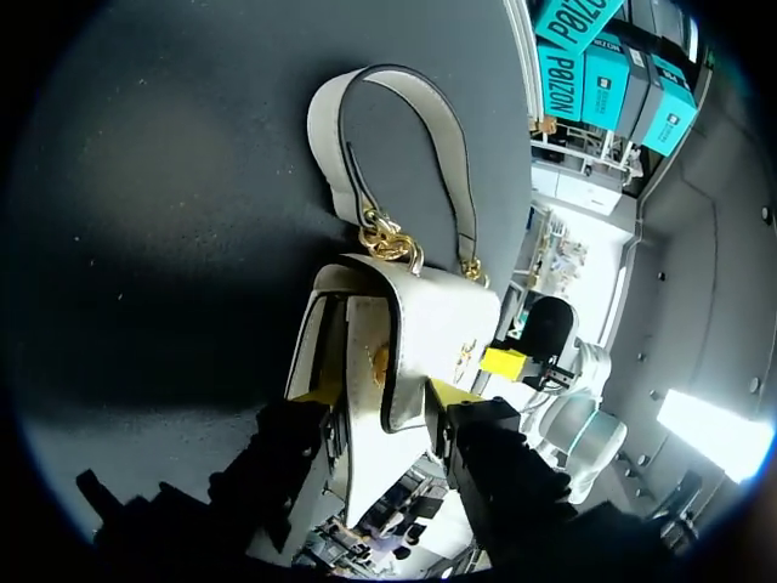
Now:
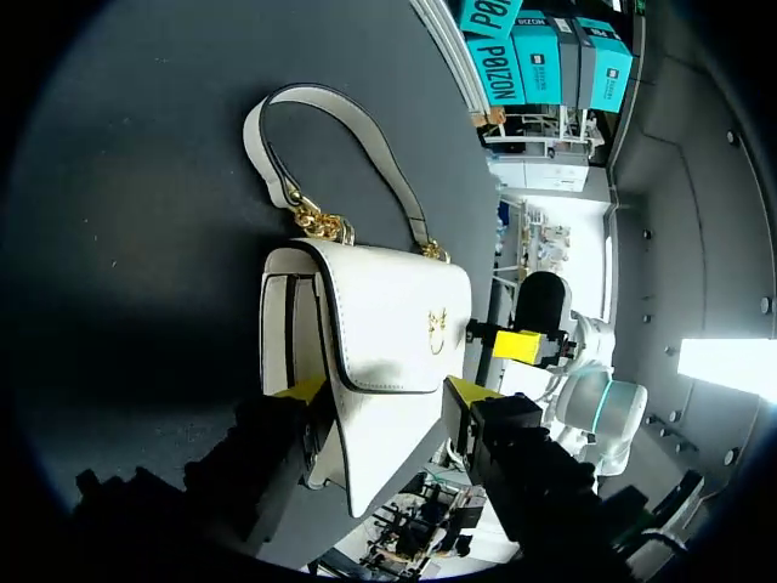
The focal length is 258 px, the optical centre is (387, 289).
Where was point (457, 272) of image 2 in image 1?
[492, 299]
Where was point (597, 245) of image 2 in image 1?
[611, 272]
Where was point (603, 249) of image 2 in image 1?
[616, 277]
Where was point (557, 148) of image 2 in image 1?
[595, 168]
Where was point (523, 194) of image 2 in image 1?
[551, 204]
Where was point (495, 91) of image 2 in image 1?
[553, 102]
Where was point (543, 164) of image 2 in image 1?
[577, 179]
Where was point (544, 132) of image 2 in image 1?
[586, 149]
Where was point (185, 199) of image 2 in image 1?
[226, 197]
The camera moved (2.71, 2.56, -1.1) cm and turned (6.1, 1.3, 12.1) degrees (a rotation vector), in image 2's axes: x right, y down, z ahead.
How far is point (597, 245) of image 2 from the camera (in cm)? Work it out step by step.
Match in image 1: (611, 272)
Lens distortion: too large to triangulate
Estimated depth ≈ 403.7 cm
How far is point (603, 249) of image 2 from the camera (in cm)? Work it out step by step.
Match in image 1: (616, 277)
Lens distortion: too large to triangulate
Estimated depth ≈ 396.7 cm
